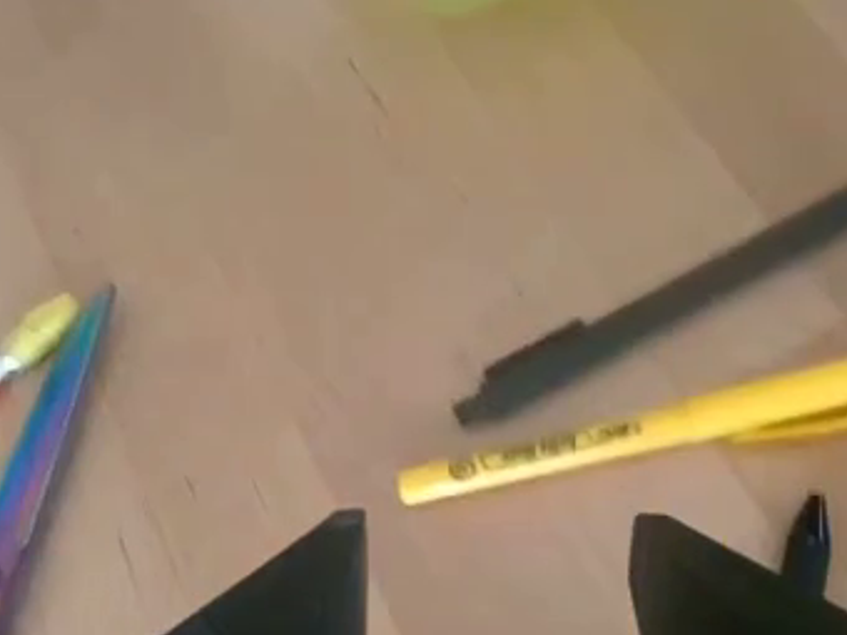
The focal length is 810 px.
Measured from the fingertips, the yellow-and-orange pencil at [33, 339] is 18.6 cm away.
